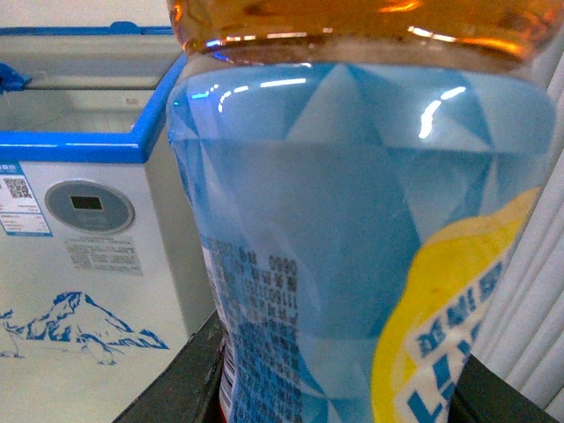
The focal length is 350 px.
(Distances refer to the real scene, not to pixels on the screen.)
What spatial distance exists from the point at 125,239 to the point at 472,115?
1.499 ft

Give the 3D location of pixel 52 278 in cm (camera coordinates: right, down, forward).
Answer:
(-32.7, 8.9, 49.5)

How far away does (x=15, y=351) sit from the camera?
595mm

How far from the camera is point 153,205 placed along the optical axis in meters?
0.413

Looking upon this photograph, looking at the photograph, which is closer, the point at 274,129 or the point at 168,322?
the point at 274,129

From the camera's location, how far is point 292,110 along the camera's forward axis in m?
0.051

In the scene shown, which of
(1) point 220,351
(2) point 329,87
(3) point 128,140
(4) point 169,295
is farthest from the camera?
(4) point 169,295

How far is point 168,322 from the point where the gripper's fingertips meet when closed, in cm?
47.8

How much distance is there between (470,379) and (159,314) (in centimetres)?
51.1

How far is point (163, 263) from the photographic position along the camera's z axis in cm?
46.1

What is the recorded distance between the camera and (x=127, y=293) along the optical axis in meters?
0.499

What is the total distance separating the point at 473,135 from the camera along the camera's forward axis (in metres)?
0.052

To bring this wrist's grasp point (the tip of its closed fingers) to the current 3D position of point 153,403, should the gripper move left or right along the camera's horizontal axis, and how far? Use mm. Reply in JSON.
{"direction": "left", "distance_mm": 30}

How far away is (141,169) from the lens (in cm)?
38.9

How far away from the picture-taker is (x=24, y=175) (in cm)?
40.9

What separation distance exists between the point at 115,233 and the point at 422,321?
450 millimetres

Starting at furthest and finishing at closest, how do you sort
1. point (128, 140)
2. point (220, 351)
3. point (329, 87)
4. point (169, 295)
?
point (169, 295) → point (128, 140) → point (220, 351) → point (329, 87)

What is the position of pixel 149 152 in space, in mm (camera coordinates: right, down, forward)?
(-148, -71, 390)

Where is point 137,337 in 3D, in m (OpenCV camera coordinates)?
(-0.228, 0.191, 0.548)

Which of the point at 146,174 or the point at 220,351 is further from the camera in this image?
the point at 146,174

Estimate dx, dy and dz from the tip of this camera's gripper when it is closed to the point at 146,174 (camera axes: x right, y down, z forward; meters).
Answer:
(-0.160, -0.068, 0.293)

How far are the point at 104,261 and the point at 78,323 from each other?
153mm

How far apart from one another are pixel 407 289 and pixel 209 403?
0.135 ft

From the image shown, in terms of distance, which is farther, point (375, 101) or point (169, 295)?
point (169, 295)

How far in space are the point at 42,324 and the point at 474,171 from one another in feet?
2.196

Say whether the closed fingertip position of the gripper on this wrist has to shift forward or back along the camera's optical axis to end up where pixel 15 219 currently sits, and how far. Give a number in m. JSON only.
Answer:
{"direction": "forward", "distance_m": 0.345}

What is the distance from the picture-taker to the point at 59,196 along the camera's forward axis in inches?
16.52
